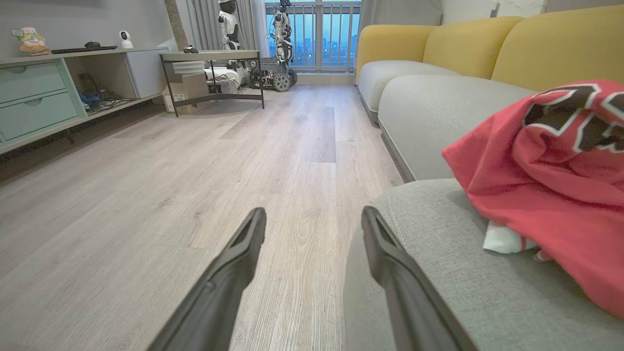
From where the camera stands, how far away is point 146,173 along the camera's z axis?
1149mm

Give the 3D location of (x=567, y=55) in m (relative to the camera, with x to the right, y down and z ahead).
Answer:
(0.969, -0.459, 0.883)

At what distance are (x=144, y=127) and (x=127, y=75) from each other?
1.262ft

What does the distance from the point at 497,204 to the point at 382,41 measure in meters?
2.668

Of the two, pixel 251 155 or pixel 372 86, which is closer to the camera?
pixel 251 155

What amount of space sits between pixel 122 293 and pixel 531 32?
5.984ft

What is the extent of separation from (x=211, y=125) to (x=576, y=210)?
1.913 meters

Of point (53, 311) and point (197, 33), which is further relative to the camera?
point (197, 33)

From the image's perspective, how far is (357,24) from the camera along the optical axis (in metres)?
3.334

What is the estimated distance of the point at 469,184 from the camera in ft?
0.843

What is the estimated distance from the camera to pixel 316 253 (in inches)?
27.73

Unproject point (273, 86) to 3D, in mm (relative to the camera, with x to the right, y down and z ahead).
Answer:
(-484, -1135, 3078)

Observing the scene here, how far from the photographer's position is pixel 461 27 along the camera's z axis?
1704 millimetres

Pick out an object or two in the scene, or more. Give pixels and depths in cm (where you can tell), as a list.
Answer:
- side table [214,58]
- grey-green seat [438,253]: 23.8 cm
- low cabinet [34,97]

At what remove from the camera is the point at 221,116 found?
2.020 m

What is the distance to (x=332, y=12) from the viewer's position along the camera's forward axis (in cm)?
330.5

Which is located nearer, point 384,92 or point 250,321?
point 250,321

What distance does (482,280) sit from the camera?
0.658ft
